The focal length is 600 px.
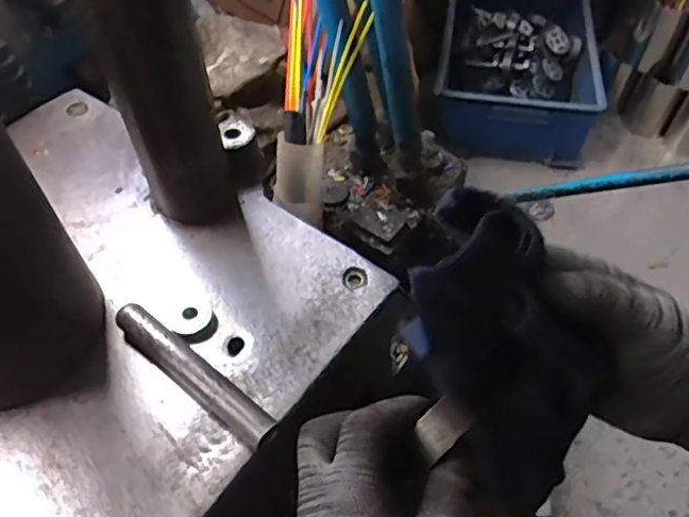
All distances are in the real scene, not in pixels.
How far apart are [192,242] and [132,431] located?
158 mm

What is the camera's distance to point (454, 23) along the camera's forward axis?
3.907 feet

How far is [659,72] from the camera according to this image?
1.097m

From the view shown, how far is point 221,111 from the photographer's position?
2.234 feet

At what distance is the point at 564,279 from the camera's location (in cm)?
28.6

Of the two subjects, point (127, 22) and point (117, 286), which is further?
point (117, 286)

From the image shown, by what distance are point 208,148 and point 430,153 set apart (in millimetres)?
280

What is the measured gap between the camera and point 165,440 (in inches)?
15.58

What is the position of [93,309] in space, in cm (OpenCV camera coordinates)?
(-17.3, 3.5, 43.1)

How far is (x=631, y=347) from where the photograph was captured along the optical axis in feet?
0.922

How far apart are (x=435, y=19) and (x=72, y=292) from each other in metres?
1.134

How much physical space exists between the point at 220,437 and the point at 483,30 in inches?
39.84

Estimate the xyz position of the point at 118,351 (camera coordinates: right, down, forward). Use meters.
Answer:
(-0.156, 0.065, 0.432)

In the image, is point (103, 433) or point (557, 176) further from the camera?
point (557, 176)

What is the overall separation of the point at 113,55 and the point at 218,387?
220 millimetres

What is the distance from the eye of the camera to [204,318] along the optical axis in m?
0.445

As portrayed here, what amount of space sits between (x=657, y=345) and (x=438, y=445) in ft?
0.393

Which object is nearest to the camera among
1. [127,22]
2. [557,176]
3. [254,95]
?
[127,22]

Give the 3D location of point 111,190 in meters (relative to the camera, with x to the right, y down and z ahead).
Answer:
(-0.194, -0.056, 0.524)

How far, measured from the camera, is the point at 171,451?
39.2 centimetres

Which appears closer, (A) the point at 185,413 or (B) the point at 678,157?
(A) the point at 185,413

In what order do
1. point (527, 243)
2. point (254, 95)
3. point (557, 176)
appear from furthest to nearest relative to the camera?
point (557, 176) > point (254, 95) > point (527, 243)

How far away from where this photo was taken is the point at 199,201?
0.493 metres
